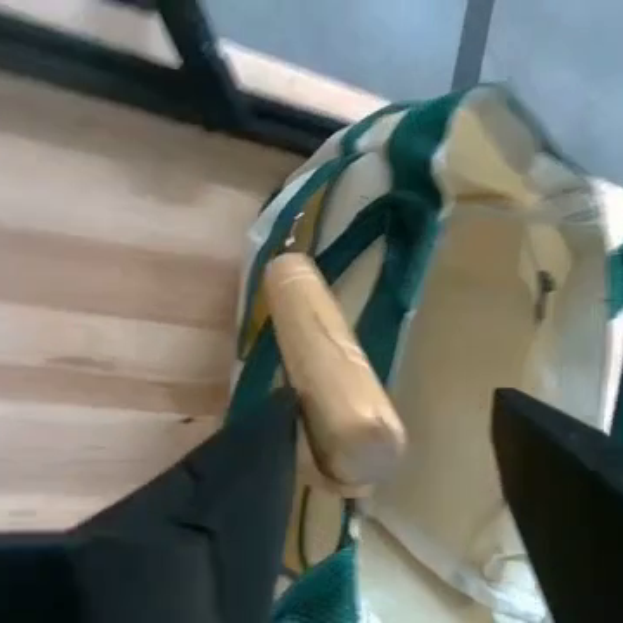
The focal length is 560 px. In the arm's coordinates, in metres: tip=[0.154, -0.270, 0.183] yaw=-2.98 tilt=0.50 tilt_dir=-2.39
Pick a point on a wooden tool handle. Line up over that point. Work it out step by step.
Wooden tool handle: at (327, 367)
Spot straight below the gripper: (216, 317)
Gap right in the picture ~ -0.013 m, ignoring height (the point only appears right of the landing spot because of the viewpoint)
Gap up in the picture ~ 0.007 m, ignoring height (the point only appears below the landing spot because of the viewpoint)
Picture right, in the arm's axes = (cos(yaw), sin(yaw)) = (cos(-2.98), sin(-2.98)) = (-0.987, -0.161)
Picture up, in the arm's axes = (-sin(yaw), cos(yaw)) = (0.161, -0.987)
Move = gap right * picture right + gap up * picture up = -0.013 * (-0.987, -0.161) + 0.007 * (0.161, -0.987) = (0.014, -0.005) m
Goal = tip + move = (0.154, -0.270) + (0.014, -0.005) = (0.168, -0.275) m
Distance to move = sqrt(0.014**2 + (-0.005)**2) = 0.015 m
Already lined up (within 0.02 m)? 0.015 < 0.02, so yes
